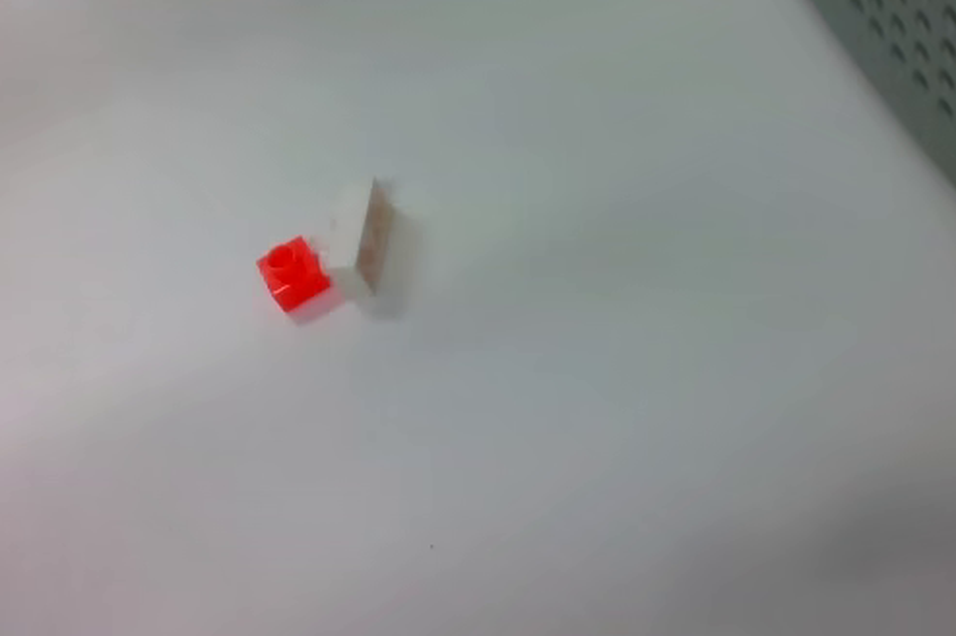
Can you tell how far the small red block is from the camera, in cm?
33.4 centimeters
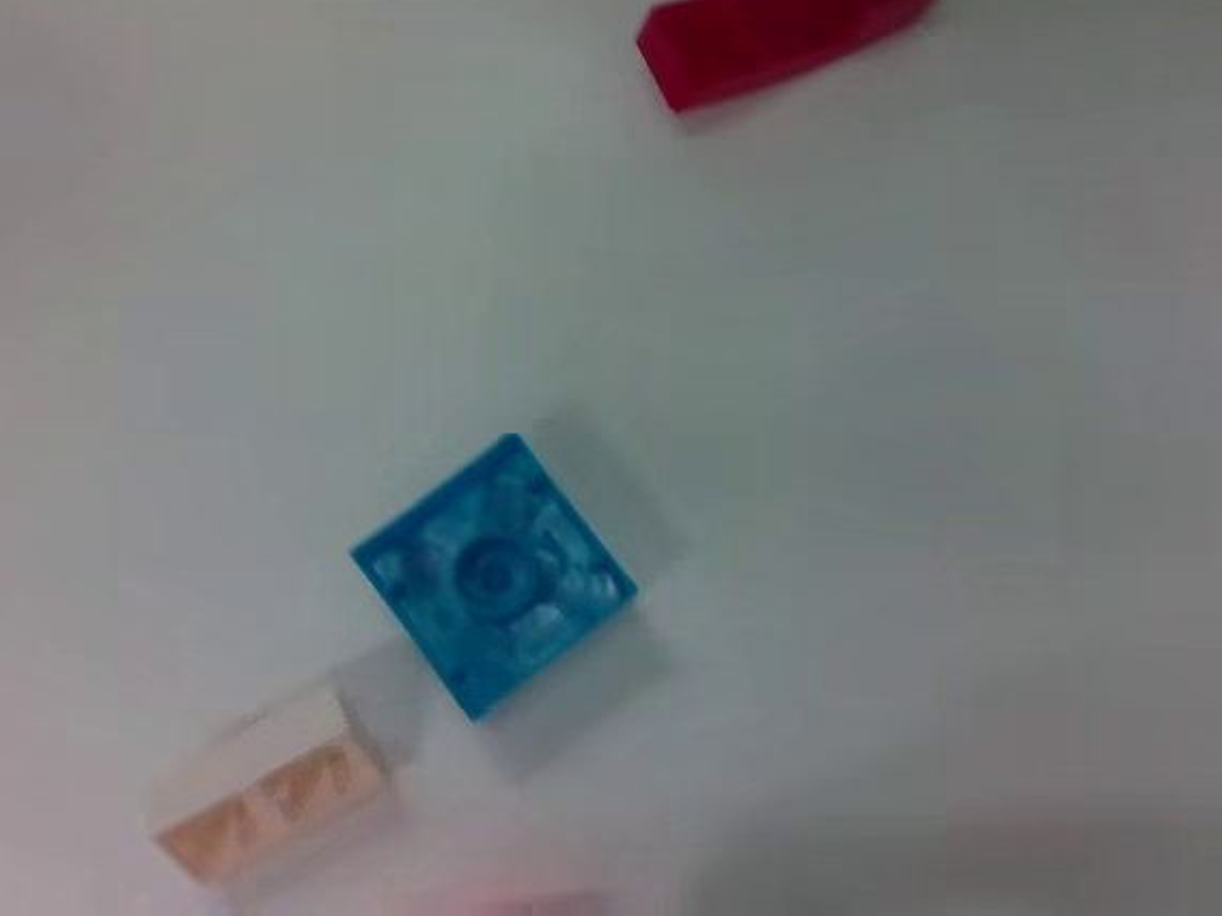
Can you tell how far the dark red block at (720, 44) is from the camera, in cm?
21.1 centimeters
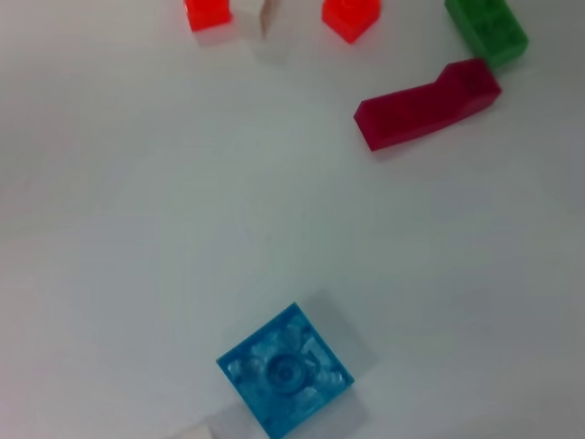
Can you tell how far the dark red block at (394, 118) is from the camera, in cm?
22.0 centimeters
